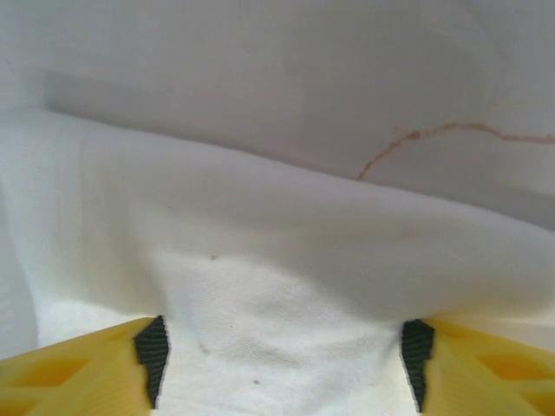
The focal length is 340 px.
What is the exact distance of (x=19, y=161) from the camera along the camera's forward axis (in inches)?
3.75

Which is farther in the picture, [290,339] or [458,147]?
[290,339]

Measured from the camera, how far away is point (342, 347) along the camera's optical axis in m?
0.10

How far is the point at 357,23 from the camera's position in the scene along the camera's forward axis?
0.07 metres

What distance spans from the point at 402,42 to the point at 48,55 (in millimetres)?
82

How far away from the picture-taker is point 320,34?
0.07 metres

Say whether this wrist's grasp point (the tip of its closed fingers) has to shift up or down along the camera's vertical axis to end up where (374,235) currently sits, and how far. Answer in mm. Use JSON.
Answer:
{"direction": "up", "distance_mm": 28}

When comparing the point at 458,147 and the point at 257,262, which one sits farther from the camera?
the point at 257,262

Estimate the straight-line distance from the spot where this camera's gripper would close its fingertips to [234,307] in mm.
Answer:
18

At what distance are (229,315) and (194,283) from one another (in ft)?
0.05

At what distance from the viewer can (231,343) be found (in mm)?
109

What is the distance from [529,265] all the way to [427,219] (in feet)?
0.09

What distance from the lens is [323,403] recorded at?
11.3 centimetres

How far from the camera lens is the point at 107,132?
0.09 m

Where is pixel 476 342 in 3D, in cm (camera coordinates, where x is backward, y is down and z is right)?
(-7.3, 2.9, 4.3)

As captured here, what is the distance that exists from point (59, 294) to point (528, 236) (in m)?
0.14

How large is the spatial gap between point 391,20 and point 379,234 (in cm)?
4.8

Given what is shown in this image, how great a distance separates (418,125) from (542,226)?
0.125 feet

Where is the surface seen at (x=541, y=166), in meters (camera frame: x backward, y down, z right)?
(-0.073, -0.009, 0.057)

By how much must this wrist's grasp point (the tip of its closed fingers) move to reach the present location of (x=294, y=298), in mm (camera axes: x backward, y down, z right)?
(-4, -9, 3)

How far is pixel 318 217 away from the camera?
0.09 metres

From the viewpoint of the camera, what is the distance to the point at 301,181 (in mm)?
83

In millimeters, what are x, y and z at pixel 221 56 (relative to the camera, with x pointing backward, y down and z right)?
(-75, -33, -12)

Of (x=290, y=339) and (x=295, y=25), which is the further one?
(x=290, y=339)

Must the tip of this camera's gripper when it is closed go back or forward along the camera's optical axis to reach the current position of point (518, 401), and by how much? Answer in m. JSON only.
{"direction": "back", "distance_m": 0.040}
